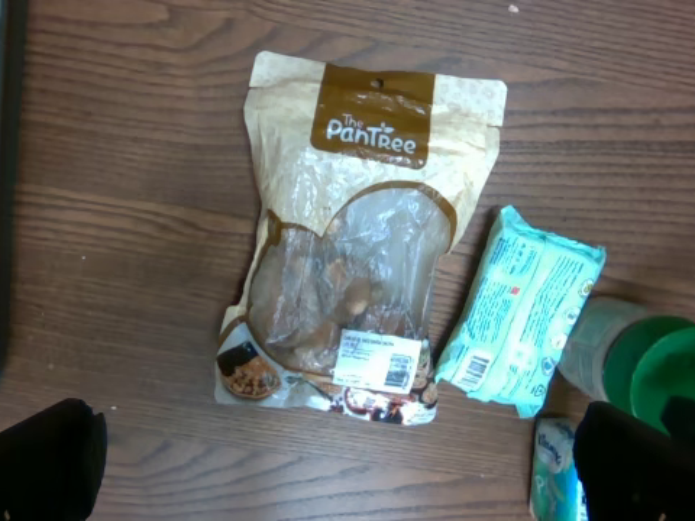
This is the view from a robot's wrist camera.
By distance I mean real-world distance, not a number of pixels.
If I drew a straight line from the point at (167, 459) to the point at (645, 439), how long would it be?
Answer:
32.0 centimetres
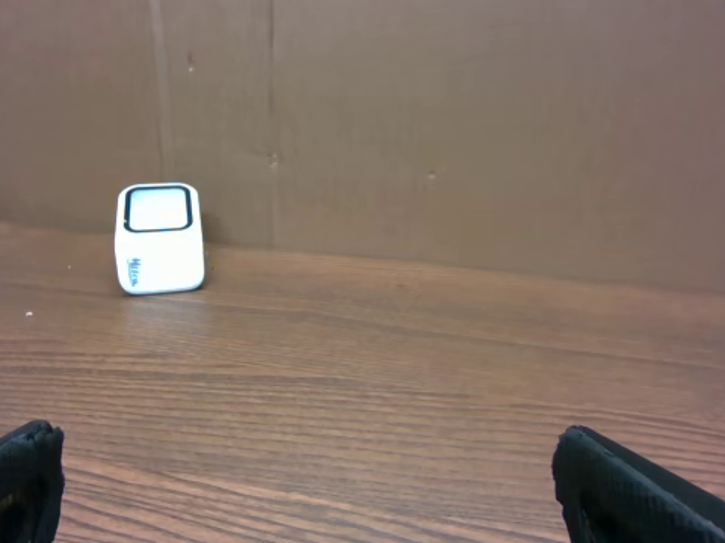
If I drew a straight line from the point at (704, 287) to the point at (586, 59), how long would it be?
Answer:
31.2 centimetres
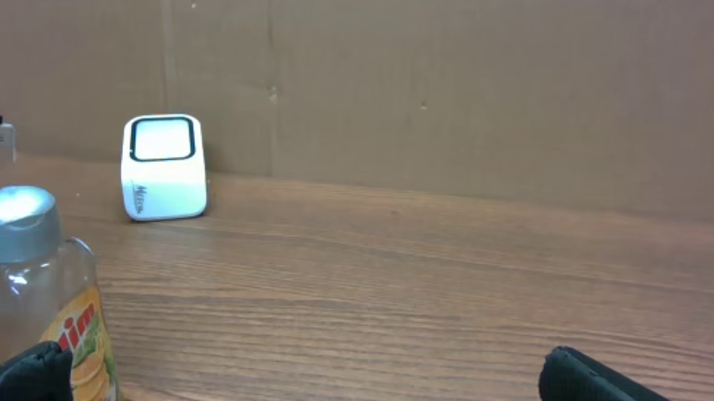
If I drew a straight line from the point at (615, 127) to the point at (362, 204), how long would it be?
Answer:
31.4 centimetres
